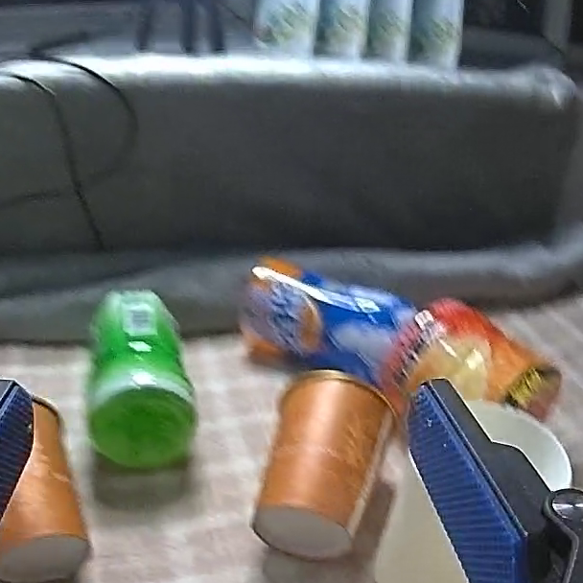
> I'm curious how wide the green bottle at (138, 386) is.
2.2 inches
